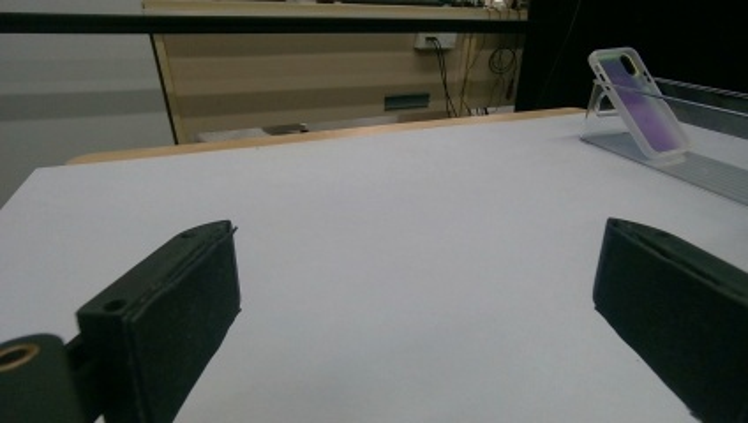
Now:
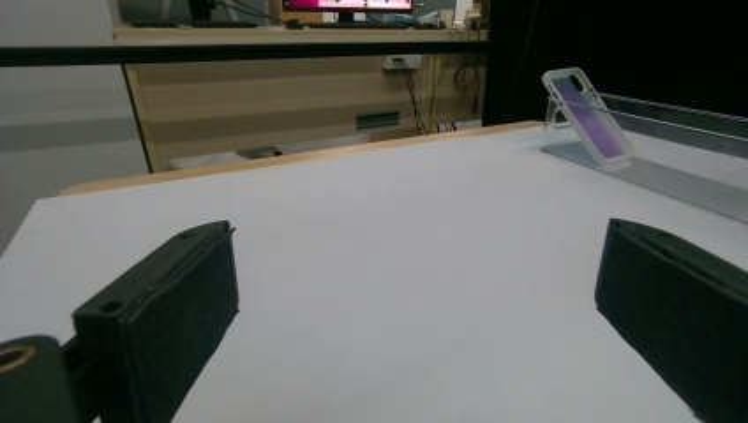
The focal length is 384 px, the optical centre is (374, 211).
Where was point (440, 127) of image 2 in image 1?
[471, 112]
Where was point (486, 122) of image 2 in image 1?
[519, 108]
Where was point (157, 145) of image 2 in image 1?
[184, 118]
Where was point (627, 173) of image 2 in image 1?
[680, 170]
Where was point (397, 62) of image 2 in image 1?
[430, 41]
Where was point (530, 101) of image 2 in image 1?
[570, 88]
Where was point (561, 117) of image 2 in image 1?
[607, 103]
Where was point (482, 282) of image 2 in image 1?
[506, 288]
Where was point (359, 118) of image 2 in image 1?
[387, 99]
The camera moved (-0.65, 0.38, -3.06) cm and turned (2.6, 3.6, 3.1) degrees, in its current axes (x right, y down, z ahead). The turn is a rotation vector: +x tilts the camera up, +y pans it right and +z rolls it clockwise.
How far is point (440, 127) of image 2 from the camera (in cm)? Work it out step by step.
Match in image 1: (471, 112)
Lens distortion: small
Corrected for the turn = (471, 112) rotated by (-2.6, -3.6, -3.1) degrees = (440, 127)
Parallax in x = 440 − 440 = 0 px, too small to triangulate
Depth by eye ≈ 186.0 cm
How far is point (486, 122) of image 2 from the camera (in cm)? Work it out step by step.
Match in image 1: (519, 108)
Lens distortion: small
Corrected for the turn = (519, 108) rotated by (-2.6, -3.6, -3.1) degrees = (486, 122)
Parallax in x = 486 − 486 = 0 px, too small to triangulate
Depth by eye ≈ 164.5 cm
